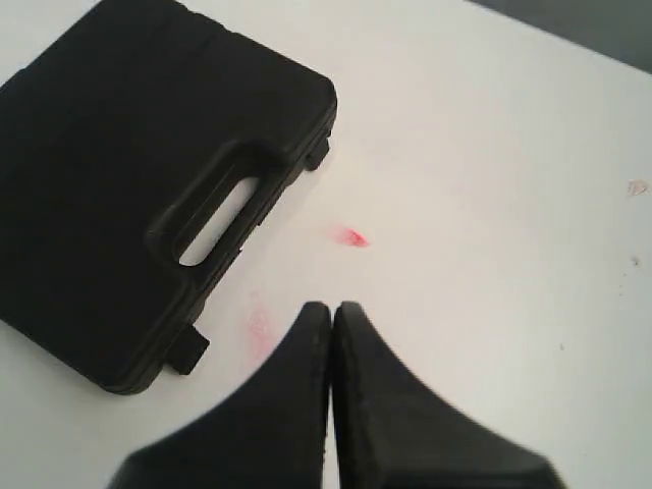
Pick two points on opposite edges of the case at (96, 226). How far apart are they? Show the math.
Actual span ≈ 27.6 cm
Edges: (29, 337), (221, 26)
Span in pixels = sqrt((221 - 29)^2 + (337 - 26)^2) = 365 px
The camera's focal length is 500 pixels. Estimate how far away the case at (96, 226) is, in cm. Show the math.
Distance from the camera = focal length * actual span / span in pixels = 500 * 27.6 / 365 = 37.8 cm
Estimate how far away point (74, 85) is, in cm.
38.9
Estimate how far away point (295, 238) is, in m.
0.405
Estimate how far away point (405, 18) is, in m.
0.509
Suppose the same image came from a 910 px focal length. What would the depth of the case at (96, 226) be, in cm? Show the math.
Distance from the camera = focal length * actual span / span in pixels = 910 * 27.6 / 365 = 68.8 cm
